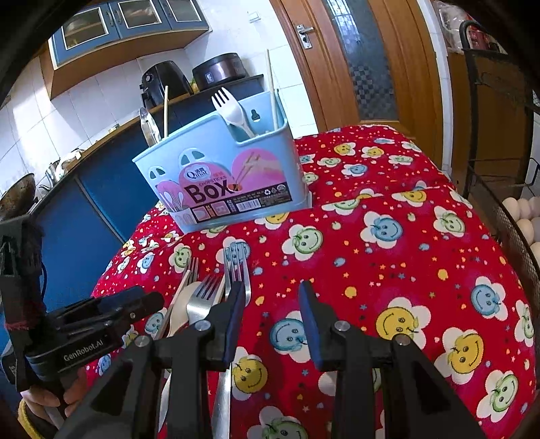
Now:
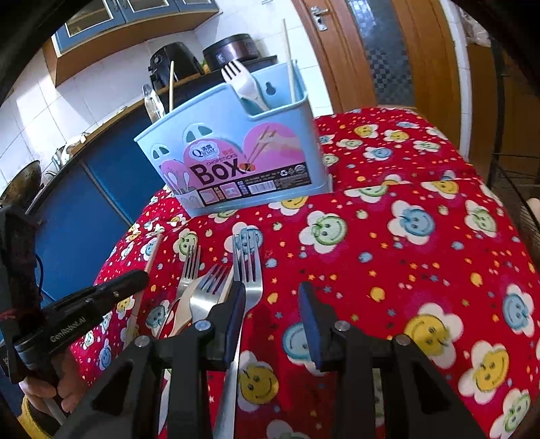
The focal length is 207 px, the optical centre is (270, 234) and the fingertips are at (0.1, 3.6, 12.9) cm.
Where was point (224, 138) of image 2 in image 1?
[215, 162]
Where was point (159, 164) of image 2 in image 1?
[156, 184]
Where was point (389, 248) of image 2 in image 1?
[360, 253]
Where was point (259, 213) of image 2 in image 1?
[246, 228]
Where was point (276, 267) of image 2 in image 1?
[262, 274]
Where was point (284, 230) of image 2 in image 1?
[268, 242]
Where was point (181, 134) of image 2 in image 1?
[177, 157]
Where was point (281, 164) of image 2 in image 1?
[265, 184]
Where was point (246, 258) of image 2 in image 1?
[236, 268]
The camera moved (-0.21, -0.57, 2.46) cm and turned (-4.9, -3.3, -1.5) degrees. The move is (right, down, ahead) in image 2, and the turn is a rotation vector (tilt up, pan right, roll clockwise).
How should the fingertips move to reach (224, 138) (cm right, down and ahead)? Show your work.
Same point in image 1: (215, 162)
Lens distortion: small
Corrected for the turn = (215, 162) rotated by (4.9, 3.3, 1.5) degrees = (228, 141)
Shift in x = 228 - 224 = 4 px, too small to triangulate
Depth ~ 16.3 cm
Right of the camera ~ -4.0 cm
Down from the camera ~ -8.3 cm
Offset = (right, down, depth) - fingertips = (-4.0, -8.3, 16.3) - (0.1, 3.6, 12.9) = (-4.1, -11.9, 3.4) cm
Would closing now pinch that exact spot? no
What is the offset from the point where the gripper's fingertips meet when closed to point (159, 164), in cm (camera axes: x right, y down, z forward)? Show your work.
Same point in image 1: (156, 184)
Lens distortion: too large to triangulate
Depth ~ 20.4 cm
Right of the camera ~ -12.8 cm
Down from the camera ~ -8.0 cm
Offset = (right, down, depth) - fingertips = (-12.8, -8.0, 20.4) - (0.1, 3.6, 12.9) = (-12.9, -11.6, 7.5) cm
Would closing now pinch that exact spot? no
